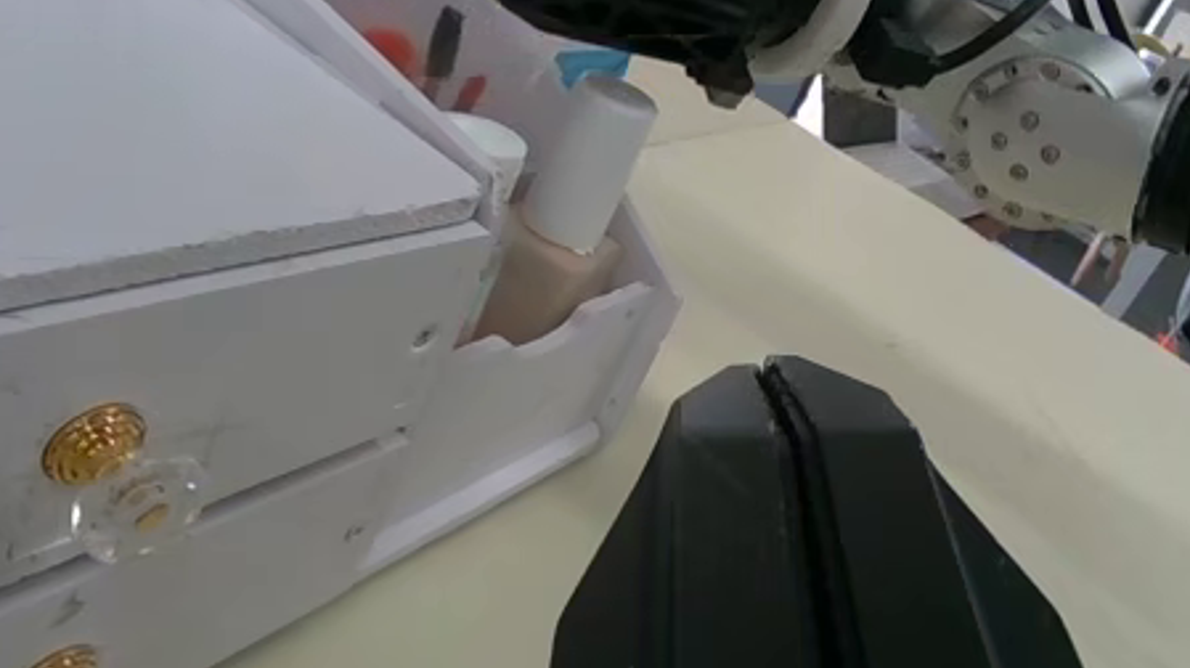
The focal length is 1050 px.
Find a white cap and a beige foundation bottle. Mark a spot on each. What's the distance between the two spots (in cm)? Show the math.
White cap: pixel (573, 197), depth ≈ 28.4 cm
Beige foundation bottle: pixel (560, 255), depth ≈ 29.1 cm
Offset across the image ≈ 1.6 cm
Depth offset = 29.1 - 28.4 = 0.7 cm
Total distance = √(offset across the image² + depth offset²) = √(1.6² + 0.7²) = 1.7 cm
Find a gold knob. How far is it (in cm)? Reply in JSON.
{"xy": [96, 441], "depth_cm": 14.7}
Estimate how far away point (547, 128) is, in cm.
28.1
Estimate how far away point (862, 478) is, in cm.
7.3
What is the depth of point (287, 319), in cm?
16.9
